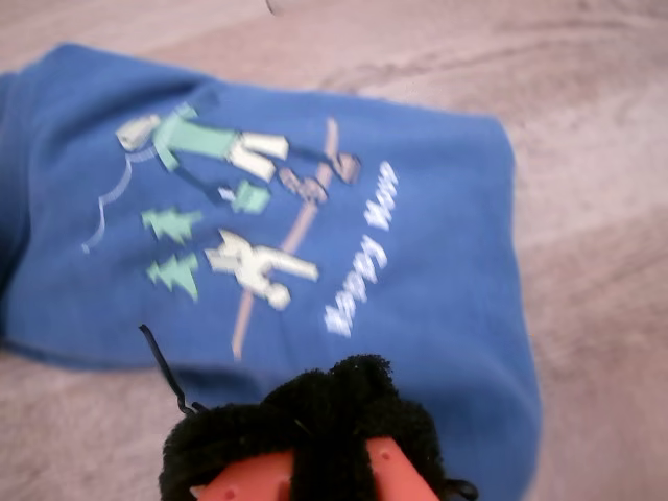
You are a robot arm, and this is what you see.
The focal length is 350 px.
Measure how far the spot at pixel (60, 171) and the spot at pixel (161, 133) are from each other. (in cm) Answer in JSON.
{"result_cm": 6.5}
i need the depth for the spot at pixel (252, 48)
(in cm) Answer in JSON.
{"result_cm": 25.4}
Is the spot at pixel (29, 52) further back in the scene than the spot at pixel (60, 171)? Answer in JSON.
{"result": true}
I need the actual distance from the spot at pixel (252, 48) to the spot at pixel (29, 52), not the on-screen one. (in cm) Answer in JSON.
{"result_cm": 18.1}
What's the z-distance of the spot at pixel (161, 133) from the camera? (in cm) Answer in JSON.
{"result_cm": 21.5}
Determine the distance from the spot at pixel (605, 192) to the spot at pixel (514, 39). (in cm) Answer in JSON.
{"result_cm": 11.4}
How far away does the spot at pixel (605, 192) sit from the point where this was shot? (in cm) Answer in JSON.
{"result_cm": 20.2}
